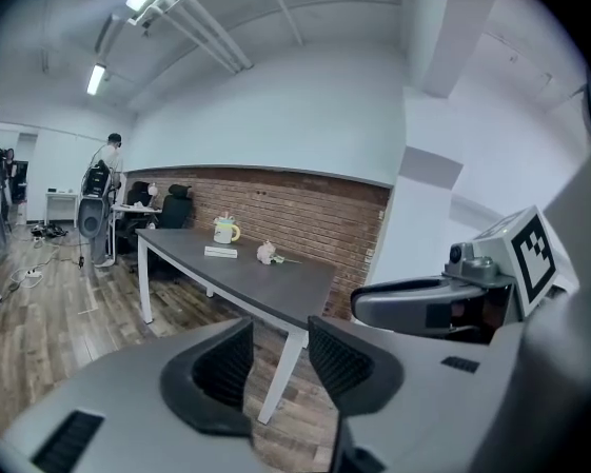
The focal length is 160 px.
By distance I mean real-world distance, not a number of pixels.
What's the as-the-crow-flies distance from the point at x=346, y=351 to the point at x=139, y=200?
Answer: That's roughly 2.847 meters.
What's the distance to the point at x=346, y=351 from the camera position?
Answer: It's roughly 0.073 meters from the lens.
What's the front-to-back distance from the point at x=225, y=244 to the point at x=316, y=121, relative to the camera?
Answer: The gap is 0.186 meters.
